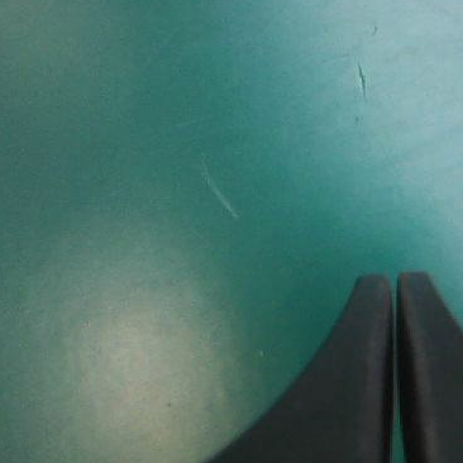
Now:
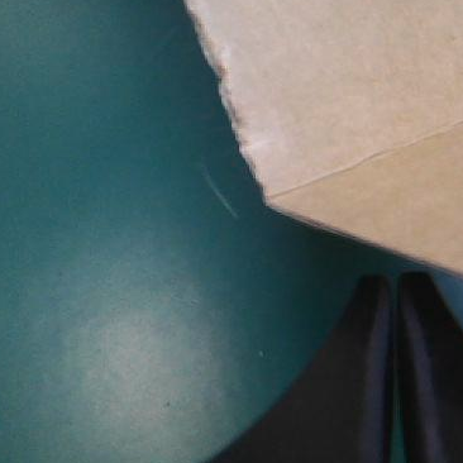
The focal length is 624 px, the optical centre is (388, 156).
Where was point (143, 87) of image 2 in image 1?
[143, 95]
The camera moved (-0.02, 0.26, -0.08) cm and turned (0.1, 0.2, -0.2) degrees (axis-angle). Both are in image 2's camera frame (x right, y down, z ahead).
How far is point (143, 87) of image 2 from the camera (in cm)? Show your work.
In image 1: (143, 95)
Lens distortion: small
Corrected for the turn = (143, 95) rotated by (-0.1, -0.2, 0.2) degrees = (141, 95)
Shift in y = 95 − 87 = 8 px, too small to triangulate
Depth ≈ 18.9 cm
